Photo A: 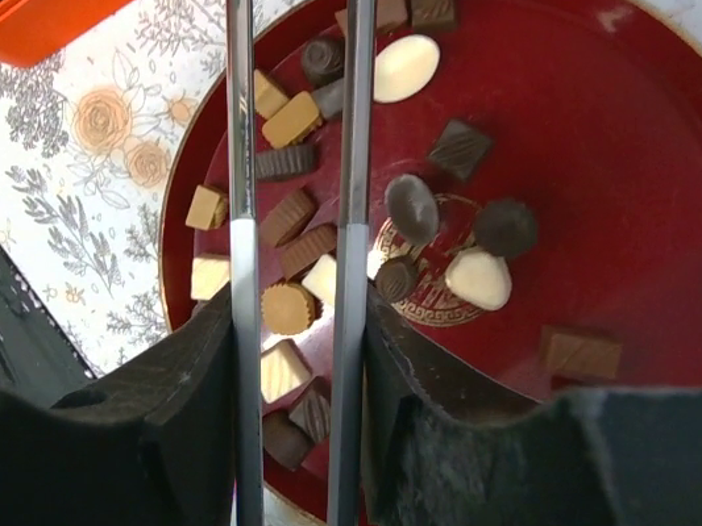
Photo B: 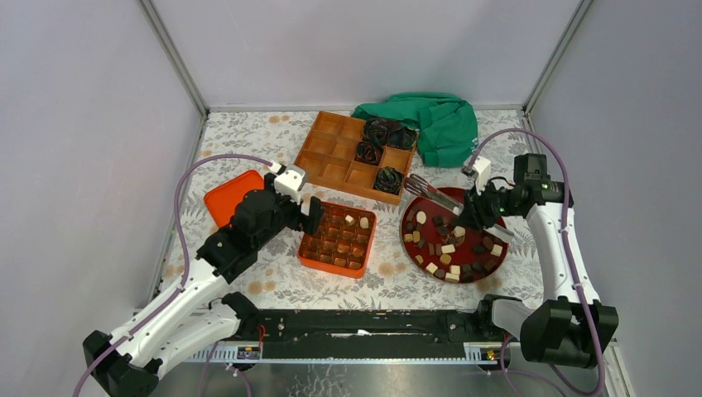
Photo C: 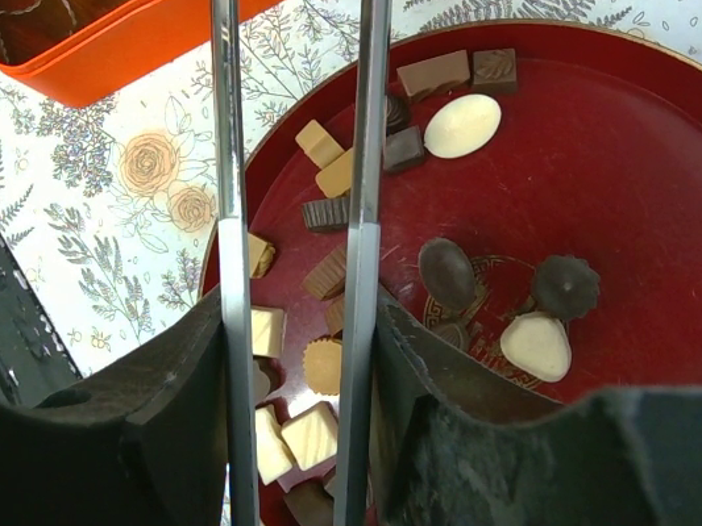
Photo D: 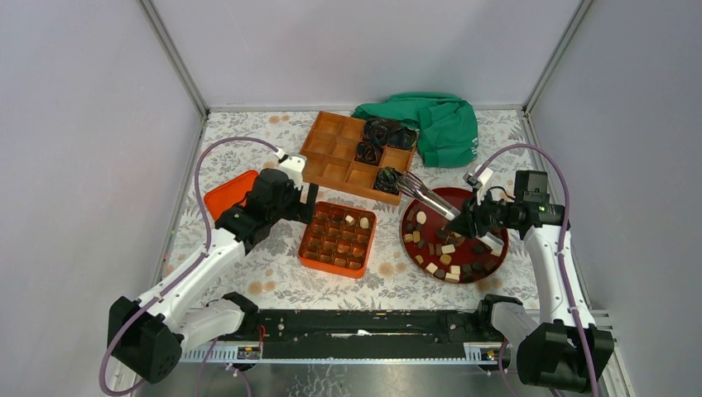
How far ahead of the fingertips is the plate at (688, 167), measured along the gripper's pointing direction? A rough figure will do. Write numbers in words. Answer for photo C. Twelve centimetres.
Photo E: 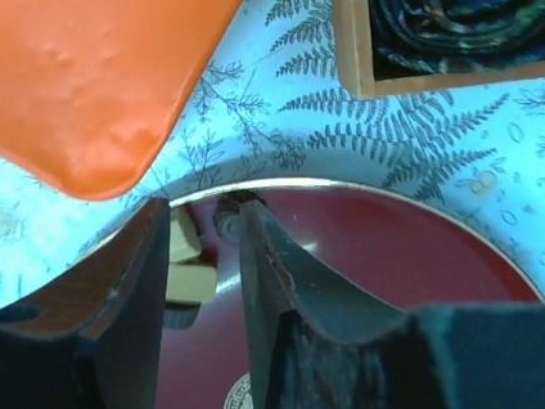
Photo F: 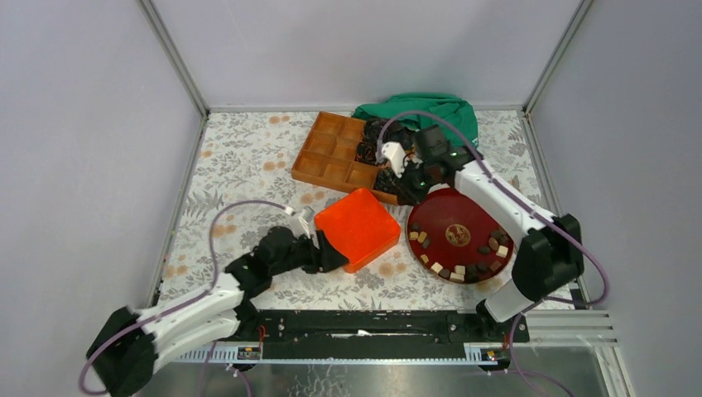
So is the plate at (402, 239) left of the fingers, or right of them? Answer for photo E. Right.
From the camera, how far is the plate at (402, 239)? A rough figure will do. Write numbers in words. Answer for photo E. Twenty-nine centimetres.
